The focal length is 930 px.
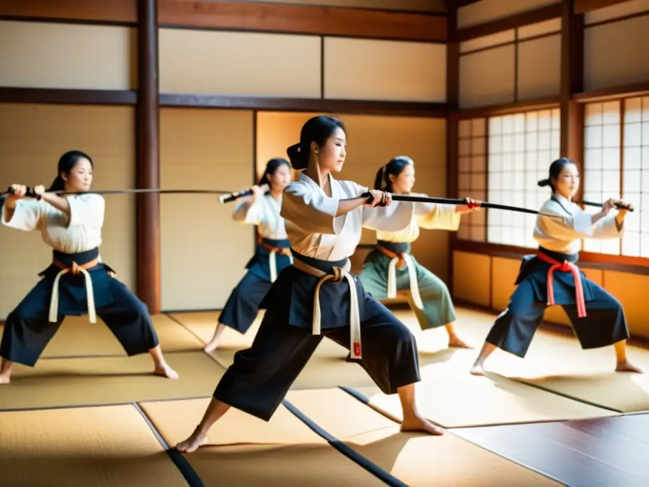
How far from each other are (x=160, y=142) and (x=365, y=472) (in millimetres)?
4566

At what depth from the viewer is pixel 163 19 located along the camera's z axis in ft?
23.2

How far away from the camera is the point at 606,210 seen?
15.2 feet

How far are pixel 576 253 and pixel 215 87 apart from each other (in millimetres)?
3412

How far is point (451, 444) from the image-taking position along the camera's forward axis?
3451 millimetres

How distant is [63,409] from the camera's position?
159 inches

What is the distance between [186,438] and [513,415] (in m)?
1.37

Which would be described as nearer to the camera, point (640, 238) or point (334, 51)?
point (640, 238)

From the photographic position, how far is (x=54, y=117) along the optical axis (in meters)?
6.94

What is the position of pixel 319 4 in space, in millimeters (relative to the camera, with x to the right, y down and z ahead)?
(-38, -1919, 7445)

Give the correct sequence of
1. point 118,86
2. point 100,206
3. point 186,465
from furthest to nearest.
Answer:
point 118,86, point 100,206, point 186,465

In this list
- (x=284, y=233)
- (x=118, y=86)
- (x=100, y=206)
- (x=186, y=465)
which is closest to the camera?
(x=186, y=465)

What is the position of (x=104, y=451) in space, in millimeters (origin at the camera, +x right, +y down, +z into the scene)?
(-804, 758, 3391)

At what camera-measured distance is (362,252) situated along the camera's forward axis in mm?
7758

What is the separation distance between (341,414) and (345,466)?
0.74m

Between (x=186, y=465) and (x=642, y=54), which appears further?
(x=642, y=54)

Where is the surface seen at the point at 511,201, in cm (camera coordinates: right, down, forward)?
(147, -33, 730)

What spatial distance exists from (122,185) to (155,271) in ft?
2.32

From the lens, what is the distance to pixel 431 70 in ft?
25.8

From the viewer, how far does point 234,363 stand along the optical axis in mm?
3447

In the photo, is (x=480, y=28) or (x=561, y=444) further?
(x=480, y=28)

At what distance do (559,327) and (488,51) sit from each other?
2378 mm

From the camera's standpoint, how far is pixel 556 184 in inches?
192
